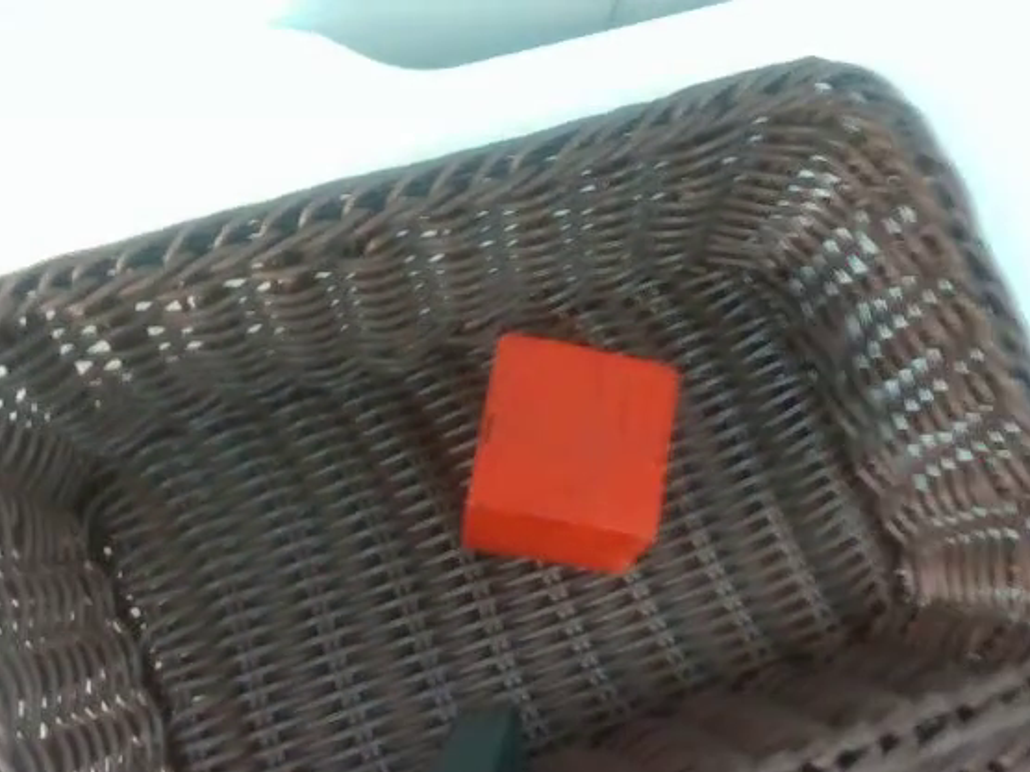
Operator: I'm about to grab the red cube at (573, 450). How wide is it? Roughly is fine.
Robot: 2 inches
